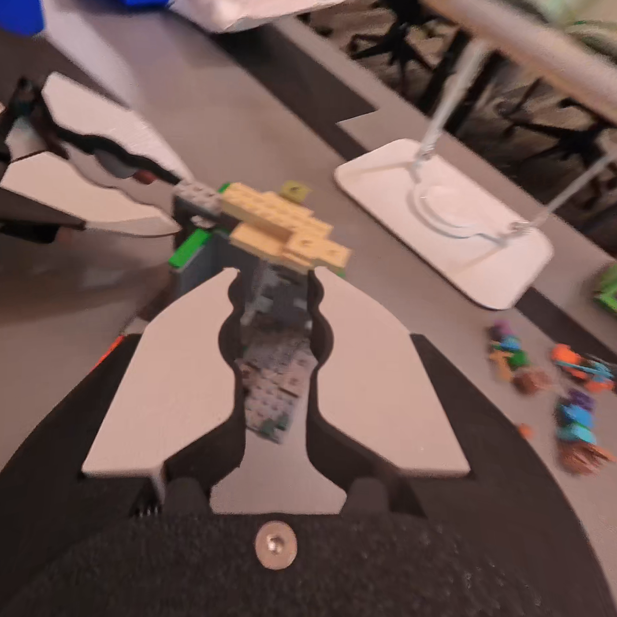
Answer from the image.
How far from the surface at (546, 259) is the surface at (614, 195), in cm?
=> 234.2 cm
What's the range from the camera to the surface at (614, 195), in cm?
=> 216.6 cm
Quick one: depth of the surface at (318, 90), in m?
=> 0.489 m
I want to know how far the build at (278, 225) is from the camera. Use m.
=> 0.199 m
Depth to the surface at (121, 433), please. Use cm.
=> 6.6 cm
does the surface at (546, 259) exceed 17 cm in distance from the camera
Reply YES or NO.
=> YES
